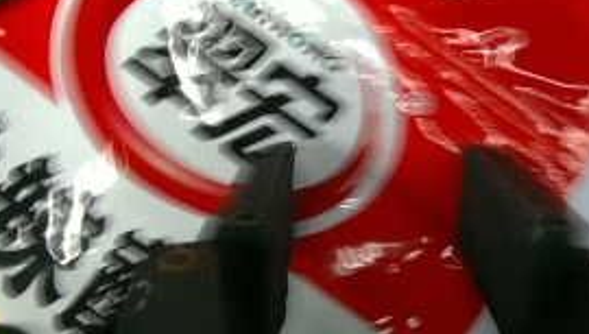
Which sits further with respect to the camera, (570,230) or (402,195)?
(402,195)

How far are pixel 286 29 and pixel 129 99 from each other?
4.0 centimetres

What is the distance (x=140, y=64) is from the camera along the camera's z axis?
0.113 meters

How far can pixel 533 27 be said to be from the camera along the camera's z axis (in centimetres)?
9.9

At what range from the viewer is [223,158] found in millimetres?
112

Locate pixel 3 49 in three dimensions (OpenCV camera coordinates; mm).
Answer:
(-68, -28, 115)

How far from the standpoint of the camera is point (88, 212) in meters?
0.111

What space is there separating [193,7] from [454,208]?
0.250 ft

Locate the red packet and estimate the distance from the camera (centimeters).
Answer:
(197,79), 11.2 centimeters

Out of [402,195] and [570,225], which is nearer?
[570,225]

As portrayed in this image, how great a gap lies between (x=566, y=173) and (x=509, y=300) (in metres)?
0.046

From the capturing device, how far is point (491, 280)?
77mm

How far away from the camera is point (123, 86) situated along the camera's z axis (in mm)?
114

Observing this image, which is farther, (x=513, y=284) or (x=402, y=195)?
(x=402, y=195)

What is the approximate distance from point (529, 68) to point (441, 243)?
4.4 cm

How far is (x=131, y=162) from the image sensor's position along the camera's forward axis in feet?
0.369

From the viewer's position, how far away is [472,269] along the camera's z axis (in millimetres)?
84

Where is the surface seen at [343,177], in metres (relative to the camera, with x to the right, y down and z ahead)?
(0.011, 0.002, 0.108)
